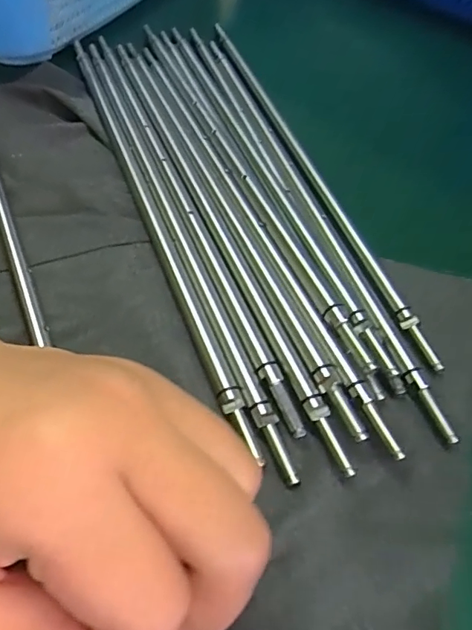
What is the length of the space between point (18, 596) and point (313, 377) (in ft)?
0.342

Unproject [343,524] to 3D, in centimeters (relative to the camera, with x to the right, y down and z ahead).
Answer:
(3.2, 6.3, 14.7)

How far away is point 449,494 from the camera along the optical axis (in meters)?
0.154

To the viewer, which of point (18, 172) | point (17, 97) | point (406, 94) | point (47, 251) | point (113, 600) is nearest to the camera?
point (113, 600)

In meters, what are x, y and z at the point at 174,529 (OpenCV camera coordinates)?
(-0.013, 0.044, 0.100)

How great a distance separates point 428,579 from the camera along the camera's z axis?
0.465ft

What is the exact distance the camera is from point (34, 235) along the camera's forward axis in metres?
0.202

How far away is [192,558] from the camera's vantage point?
0.332 feet

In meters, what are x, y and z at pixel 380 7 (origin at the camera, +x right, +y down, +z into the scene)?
(0.114, -0.244, 0.378)

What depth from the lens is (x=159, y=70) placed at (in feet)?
0.929

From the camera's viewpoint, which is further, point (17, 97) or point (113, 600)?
point (17, 97)

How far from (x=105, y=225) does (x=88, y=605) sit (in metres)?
0.153

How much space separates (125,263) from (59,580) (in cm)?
13.2

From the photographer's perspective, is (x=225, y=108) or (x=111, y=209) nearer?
(x=111, y=209)

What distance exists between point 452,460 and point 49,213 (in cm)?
18.6

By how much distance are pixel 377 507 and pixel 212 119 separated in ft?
0.651

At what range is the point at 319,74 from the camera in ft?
1.624

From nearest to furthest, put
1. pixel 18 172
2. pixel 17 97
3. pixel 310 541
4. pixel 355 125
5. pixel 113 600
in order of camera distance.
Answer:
pixel 113 600
pixel 310 541
pixel 18 172
pixel 17 97
pixel 355 125

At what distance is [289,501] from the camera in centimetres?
14.8

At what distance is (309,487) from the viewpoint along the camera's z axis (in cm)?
15.1

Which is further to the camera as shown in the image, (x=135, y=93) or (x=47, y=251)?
(x=135, y=93)

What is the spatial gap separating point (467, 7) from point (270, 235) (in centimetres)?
28.4

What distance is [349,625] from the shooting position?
5.21 inches
